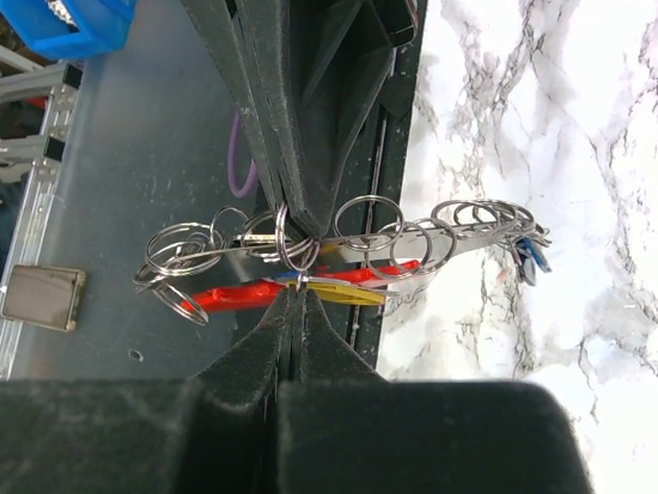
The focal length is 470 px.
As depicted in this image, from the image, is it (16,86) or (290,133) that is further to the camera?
(16,86)

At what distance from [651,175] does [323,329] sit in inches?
12.38

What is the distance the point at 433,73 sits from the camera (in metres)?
0.41

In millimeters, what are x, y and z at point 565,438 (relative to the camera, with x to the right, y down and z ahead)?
(16, 13, 32)

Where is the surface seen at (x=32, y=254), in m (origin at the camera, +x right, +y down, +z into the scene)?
(-0.430, 0.010, 0.667)

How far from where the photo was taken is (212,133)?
0.54 meters

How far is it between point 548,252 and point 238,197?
30.3 centimetres

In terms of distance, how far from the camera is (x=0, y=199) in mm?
931

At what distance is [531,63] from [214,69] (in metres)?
0.36

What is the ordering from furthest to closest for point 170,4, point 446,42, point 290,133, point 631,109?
point 170,4, point 446,42, point 631,109, point 290,133

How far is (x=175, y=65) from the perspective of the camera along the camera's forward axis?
595 millimetres

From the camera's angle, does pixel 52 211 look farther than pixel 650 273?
Yes

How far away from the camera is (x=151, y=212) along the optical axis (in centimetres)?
56.2

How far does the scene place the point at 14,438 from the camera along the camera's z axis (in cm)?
3.1

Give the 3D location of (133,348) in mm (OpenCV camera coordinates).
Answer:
(-223, 116, 532)

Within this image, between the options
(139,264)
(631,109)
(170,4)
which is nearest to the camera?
(631,109)

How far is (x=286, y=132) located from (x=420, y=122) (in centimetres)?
31.2

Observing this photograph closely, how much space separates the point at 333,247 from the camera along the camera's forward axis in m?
0.15

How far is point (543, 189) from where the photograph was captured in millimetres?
353

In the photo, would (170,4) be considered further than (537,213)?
Yes

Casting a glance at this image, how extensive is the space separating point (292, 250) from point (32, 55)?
210.8 centimetres

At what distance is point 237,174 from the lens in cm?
50.3

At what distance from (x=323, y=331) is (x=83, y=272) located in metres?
0.58
